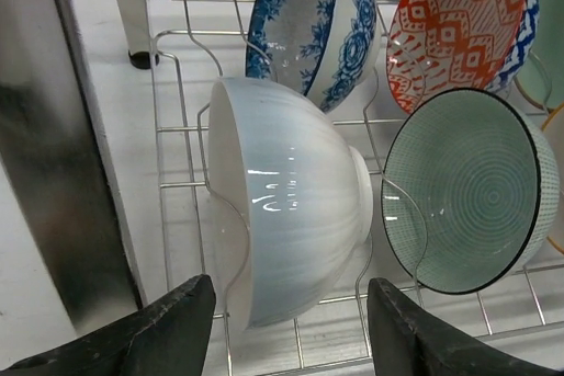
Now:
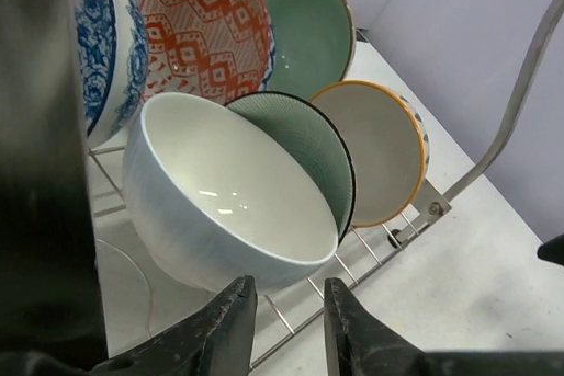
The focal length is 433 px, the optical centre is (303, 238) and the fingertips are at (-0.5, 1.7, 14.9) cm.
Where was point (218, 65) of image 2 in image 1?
[476, 48]
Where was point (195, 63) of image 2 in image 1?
[453, 44]
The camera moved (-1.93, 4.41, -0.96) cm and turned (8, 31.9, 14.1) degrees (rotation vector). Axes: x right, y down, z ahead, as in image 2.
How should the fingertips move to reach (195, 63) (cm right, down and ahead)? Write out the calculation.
Same point in image 1: (453, 44)
Lens distortion: small
With the camera's turn undone = (453, 44) rotated by (-8, -31.9, -14.1) degrees = (163, 115)
Shift in y = 115 − 63 = 52 px
Pixels from centre = 115 − 238 = -123 px
Depth = (focal length × move down − pixels from centre × move ahead) / shift = (433 × 4.41 − (-123) × (-0.96)) / 52 = (1909.53 − 118.08) / 52 = 1791.45 / 52 = 34.5 cm
Right of the camera ≈ -8.6 cm
Down from the camera ≈ -14.1 cm
From the fingertips = (right, down, depth) − fingertips = (-8.6, -14.1, 34.5) − (-0.5, 1.7, 14.9) = (-8.1, -15.8, 19.6) cm
Between the fingers? no
